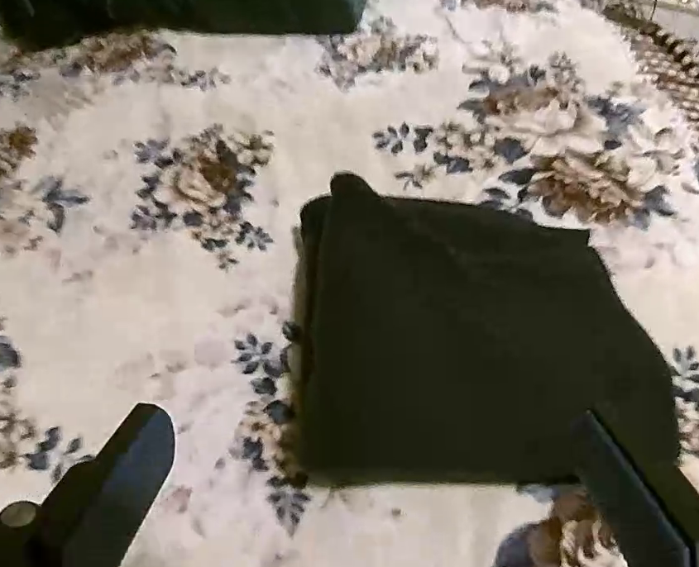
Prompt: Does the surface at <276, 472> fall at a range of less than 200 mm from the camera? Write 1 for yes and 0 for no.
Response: 0

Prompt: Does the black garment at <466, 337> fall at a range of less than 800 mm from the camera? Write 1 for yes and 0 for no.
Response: 1

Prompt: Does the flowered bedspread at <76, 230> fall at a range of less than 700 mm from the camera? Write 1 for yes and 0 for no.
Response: 1

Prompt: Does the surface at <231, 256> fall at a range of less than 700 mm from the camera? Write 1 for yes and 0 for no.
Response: 1

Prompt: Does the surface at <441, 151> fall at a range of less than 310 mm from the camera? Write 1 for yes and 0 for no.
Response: 0

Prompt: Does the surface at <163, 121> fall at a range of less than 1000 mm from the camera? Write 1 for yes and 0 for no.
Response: 1

